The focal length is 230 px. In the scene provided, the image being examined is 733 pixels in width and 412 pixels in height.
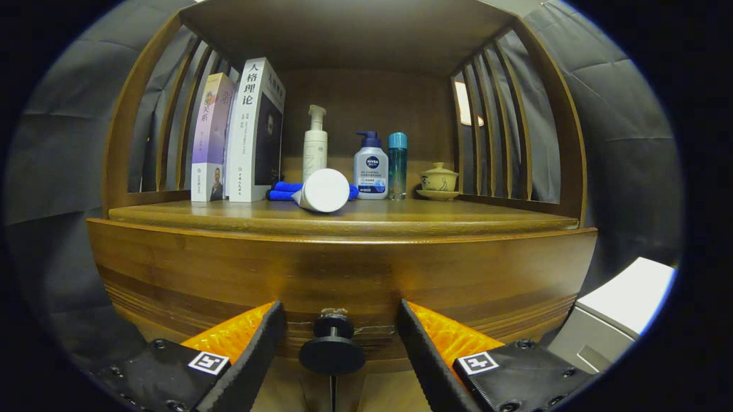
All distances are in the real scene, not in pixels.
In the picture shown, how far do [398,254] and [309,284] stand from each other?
0.199 ft

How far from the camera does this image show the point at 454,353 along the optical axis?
7.9 centimetres

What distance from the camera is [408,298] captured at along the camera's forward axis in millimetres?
146

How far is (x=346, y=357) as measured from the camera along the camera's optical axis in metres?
0.10

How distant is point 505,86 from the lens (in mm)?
314

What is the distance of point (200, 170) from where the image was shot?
0.27 m

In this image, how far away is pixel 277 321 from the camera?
121mm

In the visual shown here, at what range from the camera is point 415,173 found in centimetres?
52.3

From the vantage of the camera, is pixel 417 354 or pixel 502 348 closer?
pixel 502 348

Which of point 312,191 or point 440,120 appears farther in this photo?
point 440,120

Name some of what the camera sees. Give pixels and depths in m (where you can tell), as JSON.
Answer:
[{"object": "white box", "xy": [626, 301]}, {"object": "round dark knob", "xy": [332, 352], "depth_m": 0.100}, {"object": "blue-and-white bottle", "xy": [371, 166], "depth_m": 0.401}, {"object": "white pump bottle", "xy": [314, 142], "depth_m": 0.389}, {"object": "white tube", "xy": [322, 191], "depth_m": 0.178}, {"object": "countertop", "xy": [340, 218], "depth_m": 0.163}]

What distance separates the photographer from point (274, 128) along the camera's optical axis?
37.9 cm

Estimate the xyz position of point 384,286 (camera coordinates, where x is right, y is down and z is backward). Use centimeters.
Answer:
(1.2, 6.0, -14.3)

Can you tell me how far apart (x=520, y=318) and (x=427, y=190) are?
329 millimetres

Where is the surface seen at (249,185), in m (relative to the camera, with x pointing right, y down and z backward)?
(-0.156, -0.033, -0.286)

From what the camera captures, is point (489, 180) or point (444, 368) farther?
point (489, 180)

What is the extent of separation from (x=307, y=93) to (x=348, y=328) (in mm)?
551

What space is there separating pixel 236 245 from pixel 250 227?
0.02 metres
